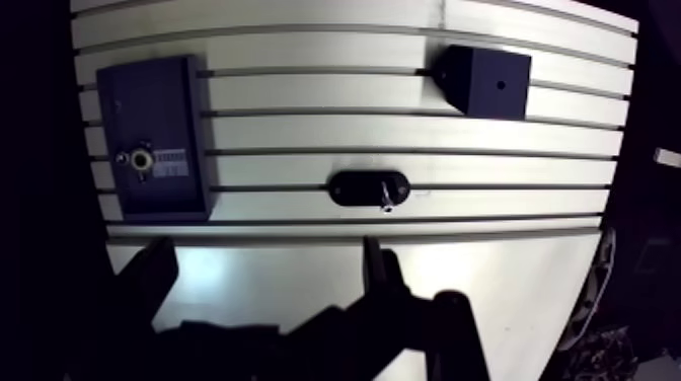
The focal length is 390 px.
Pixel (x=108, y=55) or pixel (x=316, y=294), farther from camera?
The more distant is pixel (x=316, y=294).
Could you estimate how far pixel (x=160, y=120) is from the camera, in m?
The depth is 0.442 m.
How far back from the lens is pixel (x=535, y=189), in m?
It's about 0.520 m away.
